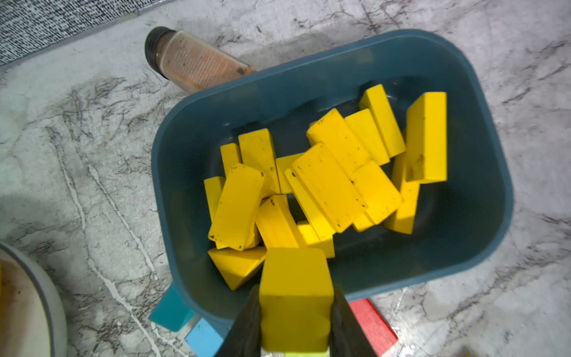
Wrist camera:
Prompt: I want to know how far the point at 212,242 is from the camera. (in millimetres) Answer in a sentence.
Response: The z-distance from the camera to the point at 212,242 is 183 mm.

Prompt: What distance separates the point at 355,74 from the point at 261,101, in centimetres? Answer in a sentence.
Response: From the point at 355,74 to the point at 261,101 it is 7.9 cm.

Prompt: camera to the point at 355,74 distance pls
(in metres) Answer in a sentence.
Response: The point at 355,74 sits 0.160 m from the camera.

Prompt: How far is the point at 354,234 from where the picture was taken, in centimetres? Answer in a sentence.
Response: Along the camera's viewing axis, the point at 354,234 is 19.0 cm out.

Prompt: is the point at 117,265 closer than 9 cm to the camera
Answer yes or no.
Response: No.

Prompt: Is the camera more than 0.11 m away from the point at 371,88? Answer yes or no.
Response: Yes.

